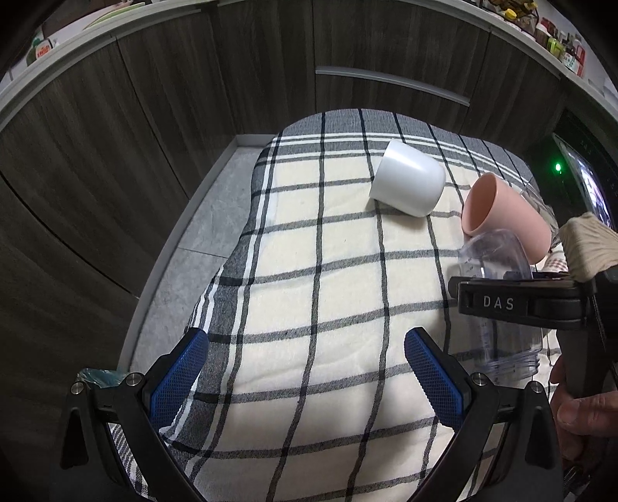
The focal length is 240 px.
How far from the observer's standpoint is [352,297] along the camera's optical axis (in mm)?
194

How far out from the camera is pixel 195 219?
0.861 m

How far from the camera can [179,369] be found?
75mm

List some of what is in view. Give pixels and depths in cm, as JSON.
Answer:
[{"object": "checked cloth", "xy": [309, 290], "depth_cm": 19.9}, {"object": "grey floor strip", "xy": [201, 232], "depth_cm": 83.4}]

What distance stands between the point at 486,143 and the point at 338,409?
501 millimetres

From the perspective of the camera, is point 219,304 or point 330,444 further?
point 219,304

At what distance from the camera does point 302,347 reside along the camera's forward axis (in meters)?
0.176

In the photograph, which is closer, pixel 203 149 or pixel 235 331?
pixel 235 331

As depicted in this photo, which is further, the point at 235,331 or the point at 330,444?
the point at 235,331

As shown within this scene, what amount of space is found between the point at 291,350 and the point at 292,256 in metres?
0.083

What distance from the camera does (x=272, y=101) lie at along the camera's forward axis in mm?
807

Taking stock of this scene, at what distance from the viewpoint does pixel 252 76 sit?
0.709 m

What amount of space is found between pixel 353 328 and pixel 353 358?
0.024 m

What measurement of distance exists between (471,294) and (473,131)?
37.90 inches

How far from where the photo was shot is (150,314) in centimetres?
68.2

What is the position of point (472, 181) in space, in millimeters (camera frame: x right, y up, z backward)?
(236, 116, -265)

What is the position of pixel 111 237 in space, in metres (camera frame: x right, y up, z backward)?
(-0.508, 0.064, -0.461)

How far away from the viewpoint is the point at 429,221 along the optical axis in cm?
23.2
